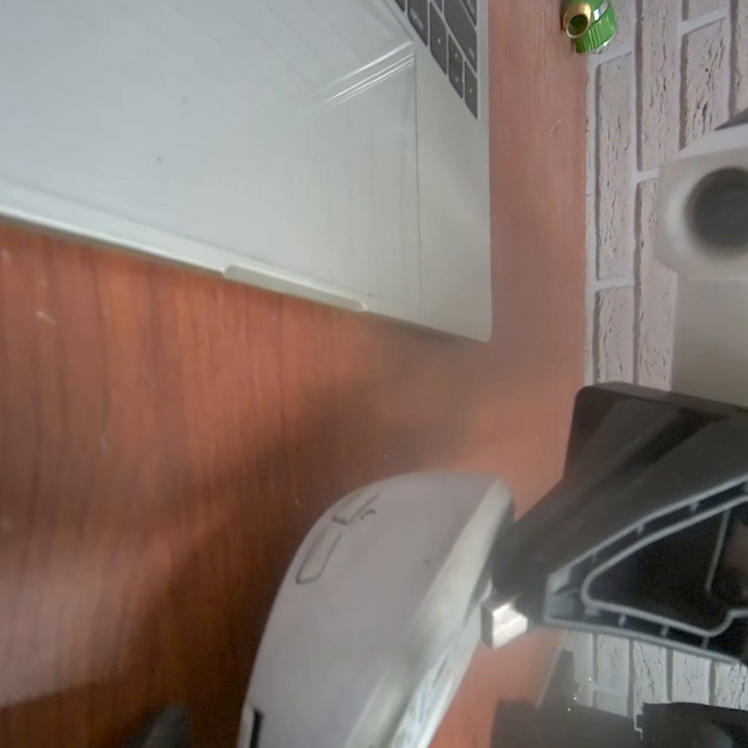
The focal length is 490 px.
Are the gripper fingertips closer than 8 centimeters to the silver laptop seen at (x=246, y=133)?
Nope
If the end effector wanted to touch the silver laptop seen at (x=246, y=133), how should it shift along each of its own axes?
2.1 centimeters left, 9.6 centimeters up, 6.1 centimeters forward
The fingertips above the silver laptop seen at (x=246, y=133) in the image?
Nope
